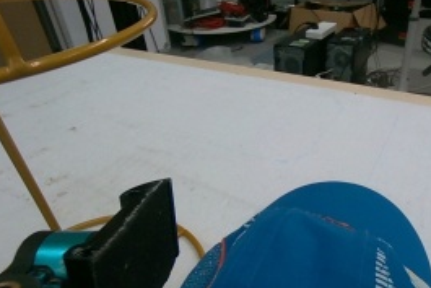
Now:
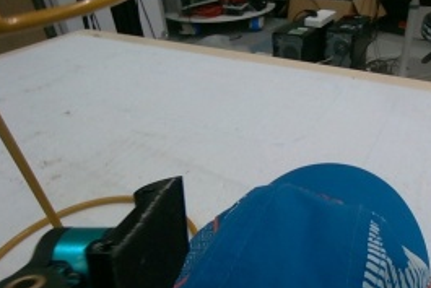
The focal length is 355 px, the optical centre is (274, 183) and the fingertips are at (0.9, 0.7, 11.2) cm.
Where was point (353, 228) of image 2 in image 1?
[361, 257]
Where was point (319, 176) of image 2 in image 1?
[324, 195]
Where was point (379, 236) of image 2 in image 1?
[386, 265]
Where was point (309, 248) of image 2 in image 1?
[317, 277]
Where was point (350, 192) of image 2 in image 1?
[355, 212]
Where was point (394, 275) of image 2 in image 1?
out of view
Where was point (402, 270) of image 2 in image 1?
out of view
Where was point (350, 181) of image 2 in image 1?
[354, 200]
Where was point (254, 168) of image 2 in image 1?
[258, 185]
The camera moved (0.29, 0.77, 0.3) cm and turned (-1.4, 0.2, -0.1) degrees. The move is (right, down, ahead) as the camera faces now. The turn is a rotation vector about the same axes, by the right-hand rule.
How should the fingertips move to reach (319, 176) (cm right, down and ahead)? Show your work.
Same point in image 1: (324, 195)
Lens distortion: small
Corrected for the turn = (324, 195) rotated by (1.4, -0.2, 0.1) degrees = (323, 186)
Shift in y = 186 − 176 = 10 px
Pixels from centre = 186 − 183 = 3 px
Depth = (focal length × move down − pixels from centre × move ahead) / shift = (355 × 0.77 − 3 × 0.3) / 10 = (273.35 − 0.9) / 10 = 272.45 / 10 = 27.2 cm
Right of the camera = (x − centre x) × depth / focal length = (319 − 274) × 27.2 / 355 = 3.4 cm
Down from the camera = (y − centre y) × depth / focal length = (176 − 183) × 27.2 / 355 = -0.5 cm
Offset = (right, down, depth) − fingertips = (3.4, -0.5, 27.2) − (0.9, 0.7, 11.2) = (2.5, -1.2, 16.0) cm
Would closing now pinch that exact spot? no
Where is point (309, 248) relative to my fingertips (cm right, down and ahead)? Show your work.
Same point in image 1: (317, 277)
Lens distortion: small
Corrected for the turn = (317, 277) rotated by (1.4, -0.2, 0.1) degrees = (315, 268)
Shift in y = 268 − 248 = 20 px
Pixels from centre = 268 − 183 = 85 px
Depth = (focal length × move down − pixels from centre × move ahead) / shift = (355 × 0.77 − 85 × 0.3) / 20 = (273.35 − 25.5) / 20 = 247.85 / 20 = 12.4 cm
Right of the camera = (x − centre x) × depth / focal length = (309 − 274) × 12.4 / 355 = 1.2 cm
Down from the camera = (y − centre y) × depth / focal length = (248 − 183) × 12.4 / 355 = 2.3 cm
Offset = (right, down, depth) − fingertips = (1.2, 2.3, 12.4) − (0.9, 0.7, 11.2) = (0.3, 1.6, 1.2) cm
Would closing now pinch that exact spot? no
